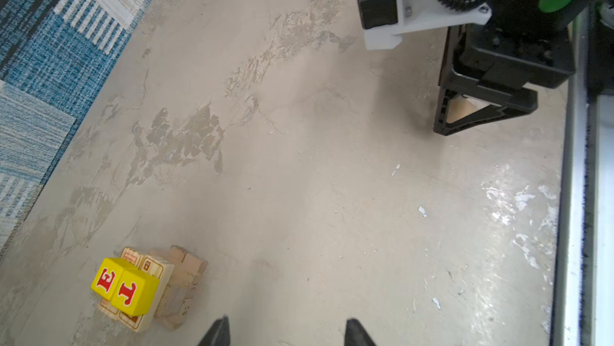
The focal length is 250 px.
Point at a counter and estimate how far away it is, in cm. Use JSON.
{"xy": [330, 188], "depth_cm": 30.3}
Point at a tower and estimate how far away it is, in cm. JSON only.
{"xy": [144, 292], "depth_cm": 23.3}
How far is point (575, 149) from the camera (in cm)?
24.6
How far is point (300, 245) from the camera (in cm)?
29.1
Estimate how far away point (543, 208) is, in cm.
23.8
